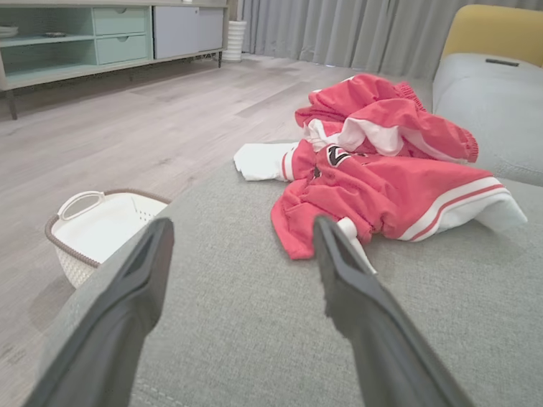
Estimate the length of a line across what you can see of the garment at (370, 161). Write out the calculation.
Real span ≈ 26.2 cm
Edge pixels: (245, 179), (478, 146)
Span in pixels = √((478 - 245)² + (179 - 146)²) = 235 px
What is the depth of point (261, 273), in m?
0.29
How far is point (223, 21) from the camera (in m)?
3.04
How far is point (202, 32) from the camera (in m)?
2.79
